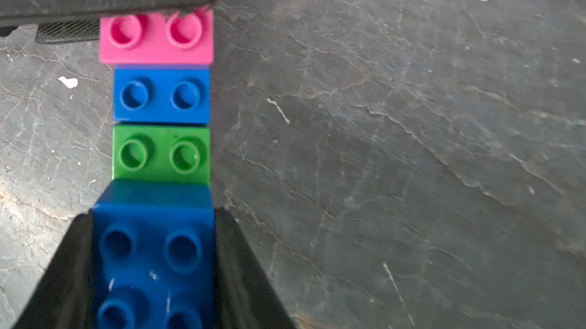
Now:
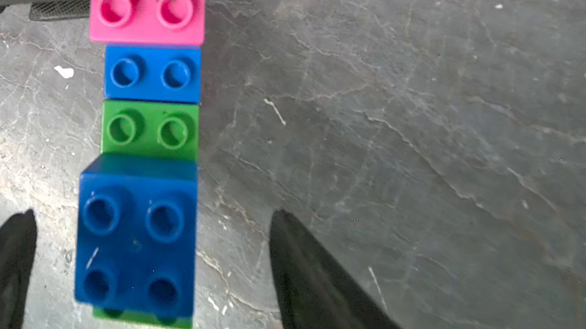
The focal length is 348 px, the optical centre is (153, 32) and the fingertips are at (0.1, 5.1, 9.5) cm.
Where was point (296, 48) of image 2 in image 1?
[294, 47]
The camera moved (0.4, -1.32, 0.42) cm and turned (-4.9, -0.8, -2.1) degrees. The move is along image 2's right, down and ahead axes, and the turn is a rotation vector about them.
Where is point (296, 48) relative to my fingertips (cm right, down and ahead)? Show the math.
Same point in image 1: (294, 47)
Lens distortion: small
With the camera's turn undone = (294, 47) rotated by (4.9, 0.8, 2.1) degrees = (299, 23)
Parallax in y = 23 − 48 = -25 px
Pixels from centre = 23 − 32 = -9 px
Depth = (focal length × move down − pixels from centre × move ahead) ÷ parallax = (348 × (-1.32) − (-9) × 0.42) ÷ (-25) = (-459.36 − (-3.78)) ÷ (-25) = -455.58 ÷ (-25) = 18.2 cm
Right of the camera = (x − centre x) × depth ÷ focal length = (296 − 153) × 18.2 ÷ 348 = 7.5 cm
Down from the camera = (y − centre y) × depth ÷ focal length = (48 − 32) × 18.2 ÷ 348 = 0.8 cm
From the fingertips = (right, down, depth) − fingertips = (7.5, 0.8, 18.2) − (0.1, 5.1, 9.5) = (7.4, -4.3, 8.7) cm
Between the fingers? no
